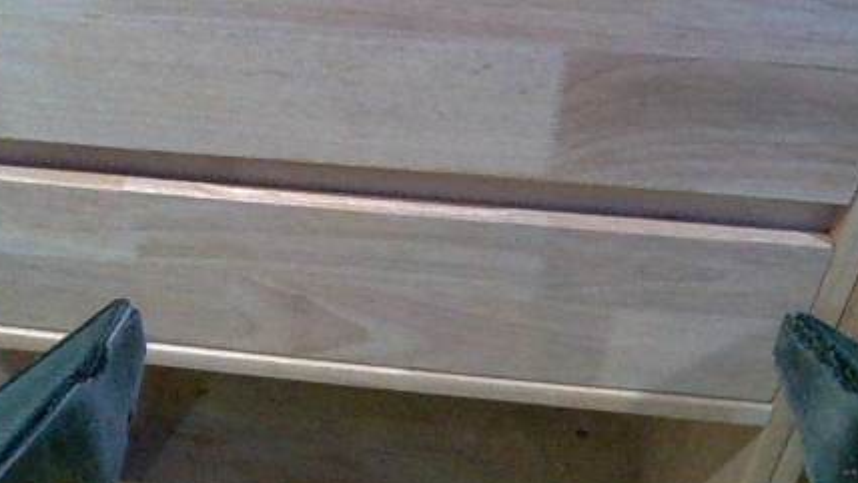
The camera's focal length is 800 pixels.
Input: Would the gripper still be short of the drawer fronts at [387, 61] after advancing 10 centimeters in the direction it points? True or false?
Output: True.
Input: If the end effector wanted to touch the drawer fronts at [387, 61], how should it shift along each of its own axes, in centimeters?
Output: It's 0.7 centimeters left, 9.1 centimeters down and 31.2 centimeters forward.
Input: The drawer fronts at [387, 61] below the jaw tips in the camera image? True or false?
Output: False.
